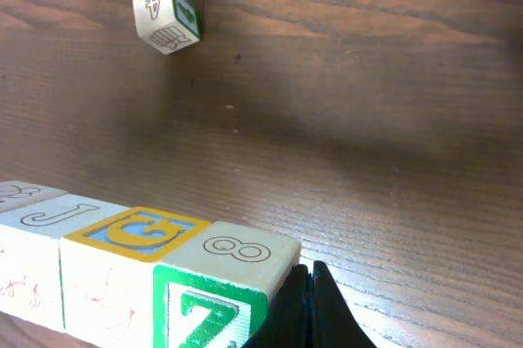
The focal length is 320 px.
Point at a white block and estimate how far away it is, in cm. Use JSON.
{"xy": [28, 228], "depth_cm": 9.5}
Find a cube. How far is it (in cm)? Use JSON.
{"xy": [220, 277], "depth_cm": 7.7}
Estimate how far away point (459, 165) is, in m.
0.173
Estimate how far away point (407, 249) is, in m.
0.176
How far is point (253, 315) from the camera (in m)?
0.075
